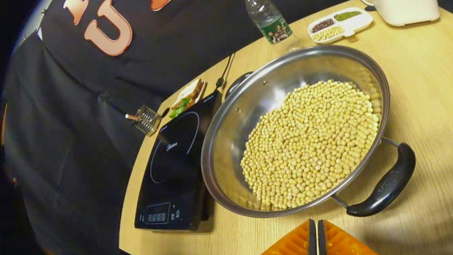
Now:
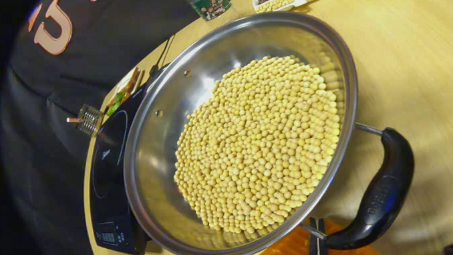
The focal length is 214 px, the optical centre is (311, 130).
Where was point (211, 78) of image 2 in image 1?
[282, 91]
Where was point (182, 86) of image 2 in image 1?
[260, 92]
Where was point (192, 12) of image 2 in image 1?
[256, 34]
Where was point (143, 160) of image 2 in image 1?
[221, 143]
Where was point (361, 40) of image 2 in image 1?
[398, 65]
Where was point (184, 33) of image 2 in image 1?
[246, 52]
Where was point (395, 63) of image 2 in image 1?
[423, 82]
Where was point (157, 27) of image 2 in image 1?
[217, 45]
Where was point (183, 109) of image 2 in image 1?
[258, 111]
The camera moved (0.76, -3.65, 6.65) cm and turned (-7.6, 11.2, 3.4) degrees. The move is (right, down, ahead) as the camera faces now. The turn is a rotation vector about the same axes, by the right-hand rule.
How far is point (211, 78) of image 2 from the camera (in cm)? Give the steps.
In image 1: (282, 91)
Lens distortion: too large to triangulate
Depth by eye ≈ 22.7 cm
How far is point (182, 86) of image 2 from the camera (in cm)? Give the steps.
In image 1: (260, 92)
Lens distortion: too large to triangulate
Depth by eye ≈ 22.0 cm
